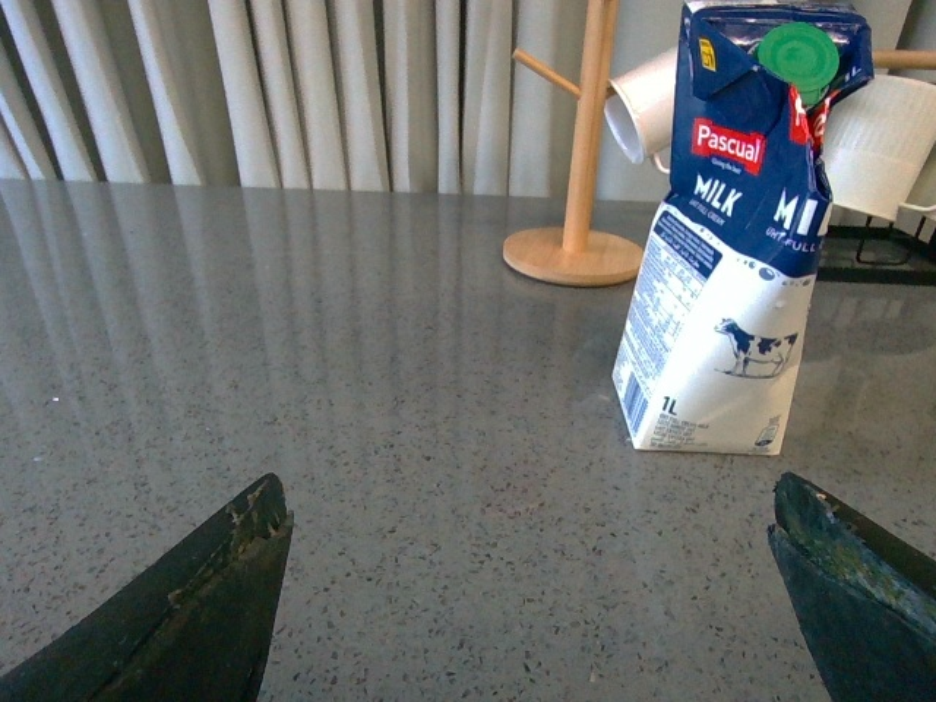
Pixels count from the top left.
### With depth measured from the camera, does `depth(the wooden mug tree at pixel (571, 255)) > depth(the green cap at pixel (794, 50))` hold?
yes

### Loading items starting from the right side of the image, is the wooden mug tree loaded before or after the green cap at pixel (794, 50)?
after

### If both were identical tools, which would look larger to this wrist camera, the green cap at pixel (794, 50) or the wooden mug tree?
the green cap

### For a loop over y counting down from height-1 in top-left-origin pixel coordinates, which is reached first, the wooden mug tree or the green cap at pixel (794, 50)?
the wooden mug tree

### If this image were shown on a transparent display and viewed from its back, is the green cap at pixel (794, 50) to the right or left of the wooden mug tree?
left

